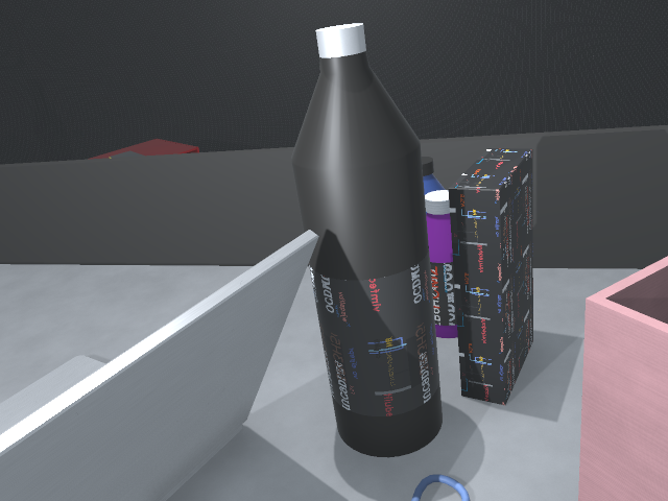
(1) Let me know the depth of the bottle at 368,253.
Solution: ~39.7 centimeters
(2) Camera distance of the box at 493,270?
Solution: ~45.5 centimeters
(3) Now find how far the spot at 516,402 is from the box at 493,270.
Solution: ~12.6 centimeters
(4) Find out if the spot at 204,312 is farther than 15 centimeters from the camera
Reply YES or NO.
Solution: YES
(5) Work out how far the spot at 347,228 is from the camera's viewpoint.
Solution: ~39.1 centimeters
(6) Is the spot at 8,281 more in the foreground than the spot at 516,402? Reply YES or NO.
Solution: NO
(7) Judging from the image, how far is the bottle at 368,253 from the spot at 204,312?
Solution: ~12.8 centimeters
